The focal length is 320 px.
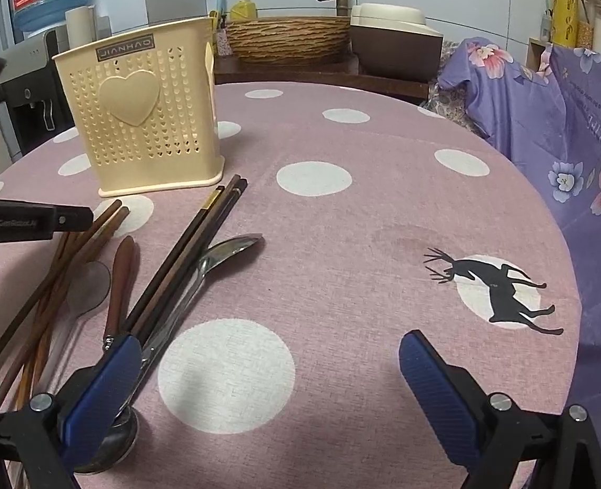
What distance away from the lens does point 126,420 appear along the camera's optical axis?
0.116 m

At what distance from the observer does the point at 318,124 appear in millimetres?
421

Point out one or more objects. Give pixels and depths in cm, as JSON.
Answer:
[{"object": "steel spoon", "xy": [207, 265], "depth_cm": 19.5}]

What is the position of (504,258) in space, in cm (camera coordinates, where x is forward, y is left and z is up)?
(21.8, -16.1, -1.1)

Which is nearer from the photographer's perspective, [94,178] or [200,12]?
[94,178]

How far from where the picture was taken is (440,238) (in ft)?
0.774

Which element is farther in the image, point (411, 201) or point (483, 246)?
point (411, 201)

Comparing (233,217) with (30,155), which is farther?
(30,155)

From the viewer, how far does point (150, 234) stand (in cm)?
23.9

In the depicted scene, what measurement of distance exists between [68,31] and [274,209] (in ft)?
2.822

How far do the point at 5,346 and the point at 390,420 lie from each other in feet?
0.808

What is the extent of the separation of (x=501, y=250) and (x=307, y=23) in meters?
0.739

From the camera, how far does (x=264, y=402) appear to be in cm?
14.2

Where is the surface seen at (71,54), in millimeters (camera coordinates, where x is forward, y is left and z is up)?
(185, 188, 161)

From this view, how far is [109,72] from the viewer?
8.10 inches

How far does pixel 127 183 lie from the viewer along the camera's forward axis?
0.925 ft

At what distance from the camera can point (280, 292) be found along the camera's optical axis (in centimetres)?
19.6

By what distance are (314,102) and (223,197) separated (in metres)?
0.320
